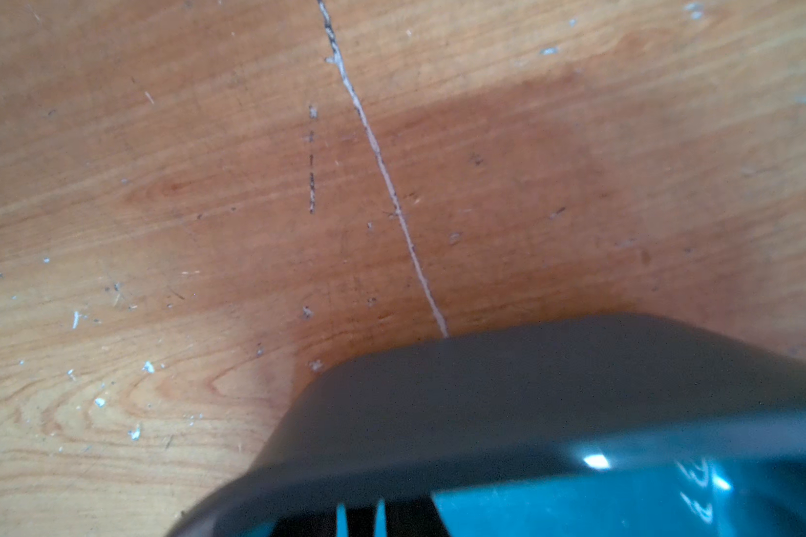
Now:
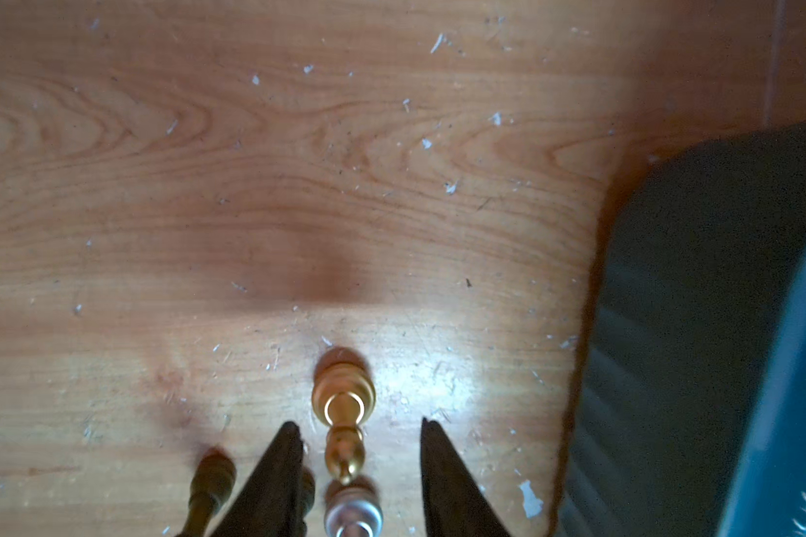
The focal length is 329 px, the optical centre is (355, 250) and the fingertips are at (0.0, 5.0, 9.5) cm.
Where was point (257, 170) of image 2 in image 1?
out of view
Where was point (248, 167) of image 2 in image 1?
out of view
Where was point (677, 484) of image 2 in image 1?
out of view
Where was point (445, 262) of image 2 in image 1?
[156, 498]
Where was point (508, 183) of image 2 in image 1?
[183, 420]
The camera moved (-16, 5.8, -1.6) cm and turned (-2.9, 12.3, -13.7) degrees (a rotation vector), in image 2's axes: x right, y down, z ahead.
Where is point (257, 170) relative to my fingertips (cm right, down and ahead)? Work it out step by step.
In image 1: out of view, so can't triangulate
Depth ≈ 12.0 cm
Right of the camera = (x − centre x) × depth / focal length = (257 − 355) × 12.0 / 329 = -3.6 cm
Down from the camera = (y − centre y) × depth / focal length = (170 − 250) × 12.0 / 329 = -2.9 cm
From the fingertips = (right, down, depth) − fingertips = (-3.6, -2.9, 12.0) − (0.0, 5.0, 9.5) = (-3.6, -7.9, 2.5) cm
Between the fingers? no
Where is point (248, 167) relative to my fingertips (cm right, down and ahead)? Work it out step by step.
In image 1: out of view, so can't triangulate
Depth ≈ 11.9 cm
Right of the camera ≈ -3.8 cm
Down from the camera ≈ -2.8 cm
From the fingertips = (right, down, depth) − fingertips = (-3.8, -2.8, 11.9) − (0.0, 5.0, 9.5) = (-3.8, -7.8, 2.4) cm
Between the fingers? no
